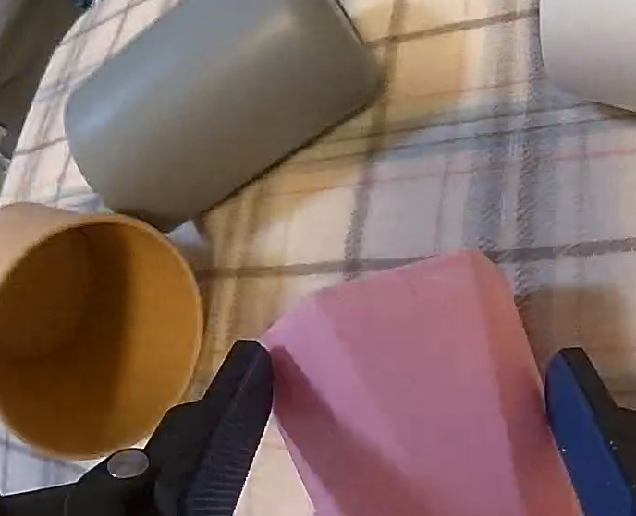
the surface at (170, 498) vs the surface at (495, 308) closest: surface at (170, 498)
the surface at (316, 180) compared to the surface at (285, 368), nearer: surface at (285, 368)
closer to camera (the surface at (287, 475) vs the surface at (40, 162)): surface at (287, 475)
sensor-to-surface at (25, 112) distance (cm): 76
